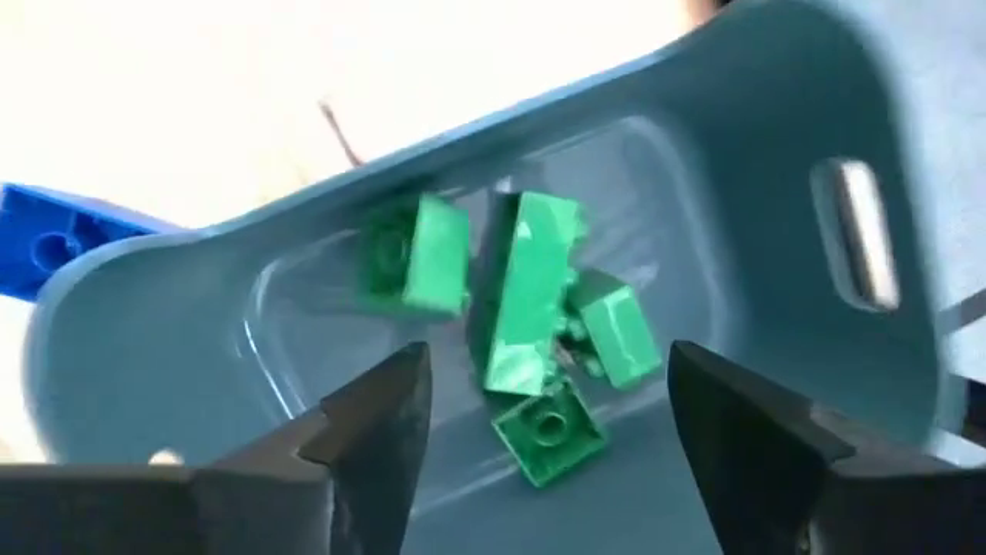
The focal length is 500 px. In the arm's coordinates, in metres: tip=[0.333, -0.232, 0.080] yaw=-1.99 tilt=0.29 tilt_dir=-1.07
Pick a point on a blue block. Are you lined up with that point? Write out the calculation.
Blue block: at (56, 224)
Where the gripper would land: (518, 333)
Error right in the picture ≈ -0.127 m
Error up in the picture ≈ 0.030 m
Picture right, in the arm's axes = (cos(yaw), sin(yaw)) = (cos(-1.99), sin(-1.99)) = (-0.407, -0.913)
Picture up, in the arm's axes = (-sin(yaw), cos(yaw)) = (0.913, -0.407)
Move = error right · picture right + error up · picture up = -0.127 · (-0.407, -0.913) + 0.030 · (0.913, -0.407) = (0.079, 0.104) m
Target = tip + move = (0.333, -0.232) + (0.079, 0.104) = (0.412, -0.128) m
Length of the move = √(0.079² + 0.104²) = 0.131 m
Lined up (within 0.02 m)? 0.131 ≥ 0.02, so no
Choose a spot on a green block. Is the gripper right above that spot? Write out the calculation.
Green block: at (552, 437)
Where the gripper would land: (518, 333)
Error right in the picture ≈ 0.014 m
Error up in the picture ≈ -0.036 m
Picture right, in the arm's axes = (cos(yaw), sin(yaw)) = (cos(-1.99), sin(-1.99)) = (-0.407, -0.913)
Picture up, in the arm's axes = (-sin(yaw), cos(yaw)) = (0.913, -0.407)
Move = error right · picture right + error up · picture up = 0.014 · (-0.407, -0.913) + (-0.036) · (0.913, -0.407) = (-0.039, 0.002) m
Target = tip + move = (0.333, -0.232) + (-0.039, 0.002) = (0.294, -0.230) m
Length of the move = √((-0.039)² + 0.002²) = 0.039 m
Lined up (within 0.02 m)? 0.039 ≥ 0.02, so no
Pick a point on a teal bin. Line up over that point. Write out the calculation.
Teal bin: at (204, 329)
Where the gripper would land: (518, 333)
Error right in the picture ≈ -0.087 m
Error up in the picture ≈ 0.001 m
Picture right, in the arm's axes = (cos(yaw), sin(yaw)) = (cos(-1.99), sin(-1.99)) = (-0.407, -0.913)
Picture up, in the arm's axes = (-sin(yaw), cos(yaw)) = (0.913, -0.407)
Move = error right · picture right + error up · picture up = -0.087 · (-0.407, -0.913) + 0.001 · (0.913, -0.407) = (0.036, 0.079) m
Target = tip + move = (0.333, -0.232) + (0.036, 0.079) = (0.369, -0.153) m
Length of the move = √(0.036² + 0.079²) = 0.087 m
Lined up already (within 0.02 m)? 0.087 ≥ 0.02, so no
